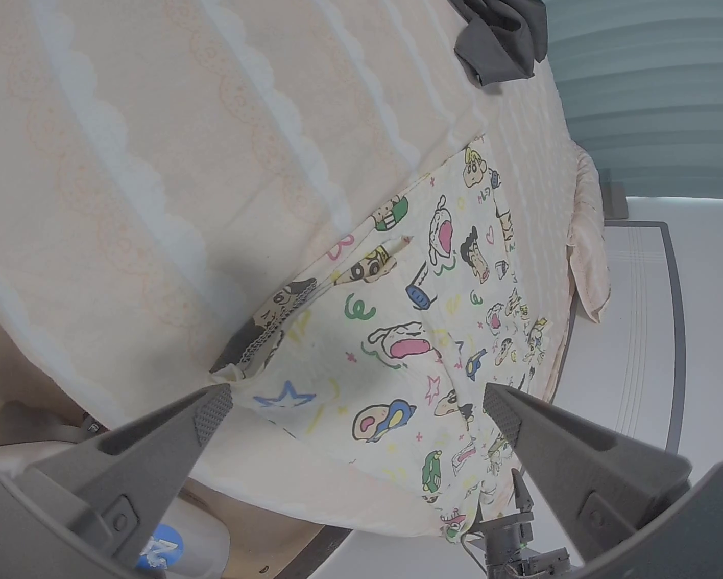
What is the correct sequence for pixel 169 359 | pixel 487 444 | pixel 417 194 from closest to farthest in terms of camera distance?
1. pixel 169 359
2. pixel 417 194
3. pixel 487 444

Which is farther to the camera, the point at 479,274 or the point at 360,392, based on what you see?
the point at 479,274

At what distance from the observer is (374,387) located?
15.5 cm

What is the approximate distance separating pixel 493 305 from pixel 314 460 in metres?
0.248

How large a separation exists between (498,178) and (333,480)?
32.9 cm

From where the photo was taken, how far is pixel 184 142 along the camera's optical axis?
0.285 ft

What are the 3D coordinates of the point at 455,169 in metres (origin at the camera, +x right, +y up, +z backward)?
(0.085, 0.107, -0.216)

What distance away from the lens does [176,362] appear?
0.099 meters

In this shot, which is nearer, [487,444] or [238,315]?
[238,315]

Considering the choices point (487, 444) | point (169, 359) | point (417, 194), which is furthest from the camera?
point (487, 444)

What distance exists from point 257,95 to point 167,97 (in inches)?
1.71

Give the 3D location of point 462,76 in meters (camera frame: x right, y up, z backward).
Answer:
(0.113, 0.229, -0.223)

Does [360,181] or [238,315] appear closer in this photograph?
[238,315]

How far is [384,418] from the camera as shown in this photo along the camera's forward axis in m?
0.160

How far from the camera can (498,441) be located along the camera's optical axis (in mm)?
390

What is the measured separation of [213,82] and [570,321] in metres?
1.149

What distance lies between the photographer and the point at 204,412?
0.075 metres

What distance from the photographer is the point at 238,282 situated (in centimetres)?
11.3

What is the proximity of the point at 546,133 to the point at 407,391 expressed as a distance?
67.6cm

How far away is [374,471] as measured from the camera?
18.6 cm

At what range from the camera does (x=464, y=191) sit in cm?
23.3

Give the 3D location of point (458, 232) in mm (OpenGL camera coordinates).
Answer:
(90, 52, -233)

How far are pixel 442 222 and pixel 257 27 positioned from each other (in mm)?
192
